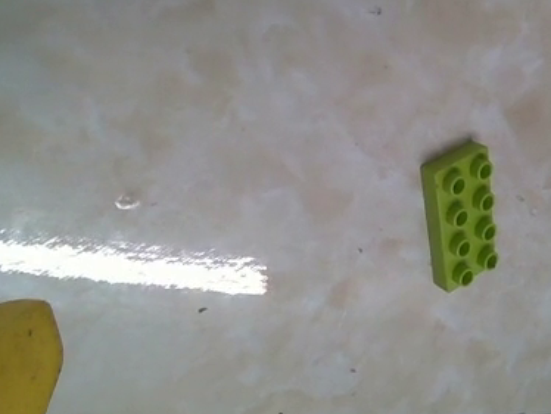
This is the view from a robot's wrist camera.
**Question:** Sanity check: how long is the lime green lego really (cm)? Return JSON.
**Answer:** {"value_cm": 6.3}

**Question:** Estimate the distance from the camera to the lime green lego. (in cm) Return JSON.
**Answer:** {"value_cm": 24.1}

